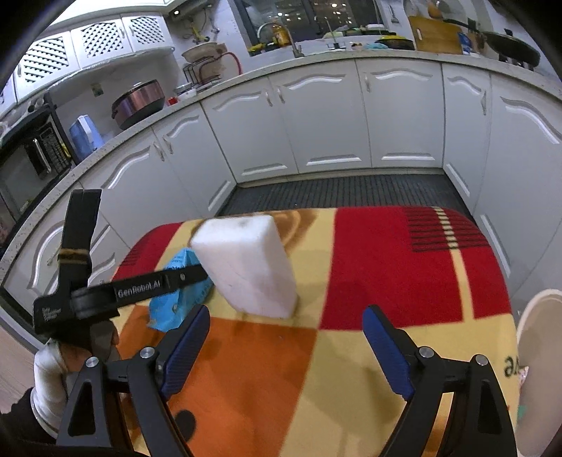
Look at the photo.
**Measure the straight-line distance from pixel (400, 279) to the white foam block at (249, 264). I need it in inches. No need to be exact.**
approximately 5 in

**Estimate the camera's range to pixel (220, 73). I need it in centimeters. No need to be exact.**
approximately 125 cm

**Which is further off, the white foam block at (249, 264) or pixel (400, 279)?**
pixel (400, 279)

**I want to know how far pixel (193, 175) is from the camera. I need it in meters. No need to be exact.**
approximately 1.05 m

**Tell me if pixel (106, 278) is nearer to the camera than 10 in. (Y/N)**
N

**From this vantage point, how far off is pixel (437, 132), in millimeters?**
approximately 831 mm

